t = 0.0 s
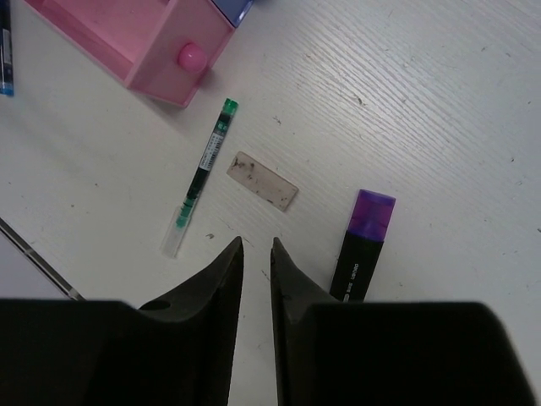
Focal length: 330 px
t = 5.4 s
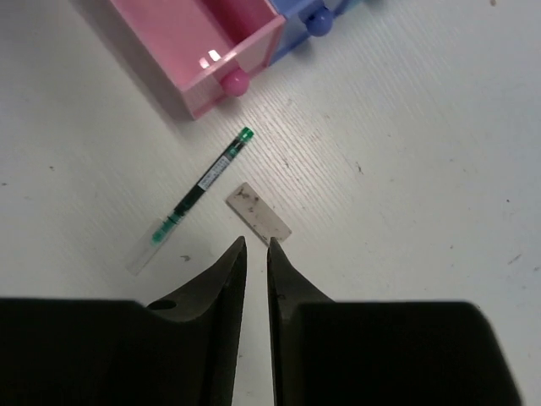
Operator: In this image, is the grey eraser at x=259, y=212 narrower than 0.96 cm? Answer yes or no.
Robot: no
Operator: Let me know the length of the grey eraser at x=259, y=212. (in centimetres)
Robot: 5.4 cm
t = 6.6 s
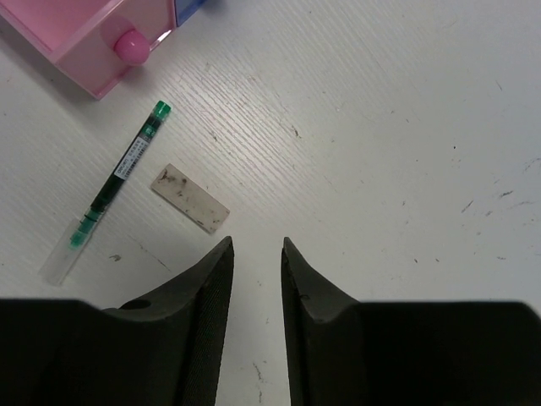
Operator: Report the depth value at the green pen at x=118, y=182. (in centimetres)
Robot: 22.0 cm
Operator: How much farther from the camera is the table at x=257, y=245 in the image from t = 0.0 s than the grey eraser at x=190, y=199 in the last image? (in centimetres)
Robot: 4.2 cm
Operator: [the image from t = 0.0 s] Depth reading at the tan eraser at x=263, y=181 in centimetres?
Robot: 25.3 cm
